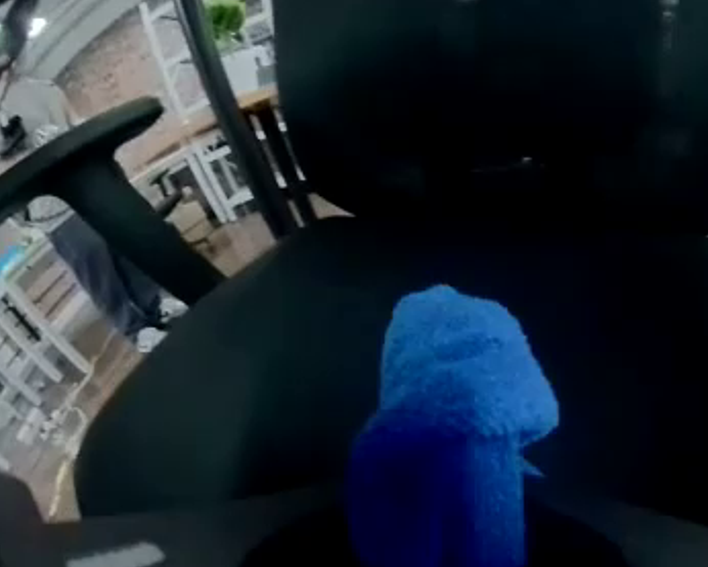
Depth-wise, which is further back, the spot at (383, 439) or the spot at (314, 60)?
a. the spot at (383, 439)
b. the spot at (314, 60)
b. the spot at (314, 60)
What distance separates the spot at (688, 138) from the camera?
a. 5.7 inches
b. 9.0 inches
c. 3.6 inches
a. 5.7 inches
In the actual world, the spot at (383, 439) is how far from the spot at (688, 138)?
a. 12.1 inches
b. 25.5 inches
a. 12.1 inches
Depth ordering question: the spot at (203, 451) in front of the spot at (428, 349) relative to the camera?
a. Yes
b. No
b. No
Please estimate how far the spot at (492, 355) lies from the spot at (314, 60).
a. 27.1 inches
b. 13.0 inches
b. 13.0 inches
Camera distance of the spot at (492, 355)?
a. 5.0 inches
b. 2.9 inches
b. 2.9 inches
